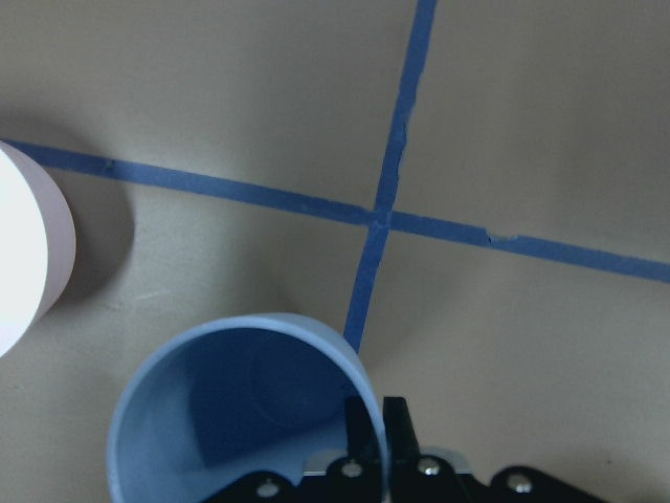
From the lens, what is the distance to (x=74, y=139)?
0.24 meters

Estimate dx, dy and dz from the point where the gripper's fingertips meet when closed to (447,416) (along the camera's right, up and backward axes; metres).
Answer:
(0.046, -0.030, -0.100)

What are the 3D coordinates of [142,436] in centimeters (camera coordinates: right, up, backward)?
(-6.5, -6.1, -16.3)

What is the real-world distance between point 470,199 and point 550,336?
0.08 metres

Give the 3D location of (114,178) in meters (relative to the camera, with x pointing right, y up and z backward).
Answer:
(-0.112, 0.037, -0.243)

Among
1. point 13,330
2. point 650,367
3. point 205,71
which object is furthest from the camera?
point 650,367

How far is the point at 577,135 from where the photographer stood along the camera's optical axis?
0.24m

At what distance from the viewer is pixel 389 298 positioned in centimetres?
25.1

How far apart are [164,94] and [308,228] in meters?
0.10

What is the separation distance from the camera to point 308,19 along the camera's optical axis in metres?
0.23

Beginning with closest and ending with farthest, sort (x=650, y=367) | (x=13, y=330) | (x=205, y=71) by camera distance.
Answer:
(x=13, y=330) → (x=205, y=71) → (x=650, y=367)

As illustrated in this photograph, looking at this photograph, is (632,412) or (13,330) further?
(632,412)

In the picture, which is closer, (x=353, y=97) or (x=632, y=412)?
(x=353, y=97)

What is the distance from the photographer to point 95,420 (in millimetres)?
261

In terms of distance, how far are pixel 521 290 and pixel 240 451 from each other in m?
0.16

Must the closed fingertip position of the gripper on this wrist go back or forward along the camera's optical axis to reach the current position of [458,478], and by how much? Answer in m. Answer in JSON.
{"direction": "back", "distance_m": 0.051}

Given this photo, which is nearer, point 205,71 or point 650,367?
point 205,71

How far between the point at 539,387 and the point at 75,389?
0.25m

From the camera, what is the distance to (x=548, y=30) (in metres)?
0.23

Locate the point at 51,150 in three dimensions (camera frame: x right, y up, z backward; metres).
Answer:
(-0.142, 0.051, -0.241)

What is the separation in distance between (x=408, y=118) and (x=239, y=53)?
8.8 centimetres

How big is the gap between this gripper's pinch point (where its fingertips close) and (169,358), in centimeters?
7.5

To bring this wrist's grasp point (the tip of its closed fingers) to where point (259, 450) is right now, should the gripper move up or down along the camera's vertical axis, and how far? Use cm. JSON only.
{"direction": "down", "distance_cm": 2.8}

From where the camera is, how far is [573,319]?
0.829 ft

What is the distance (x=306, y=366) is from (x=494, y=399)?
103 mm

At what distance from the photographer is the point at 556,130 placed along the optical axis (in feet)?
0.78

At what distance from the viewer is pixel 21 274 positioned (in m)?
0.20
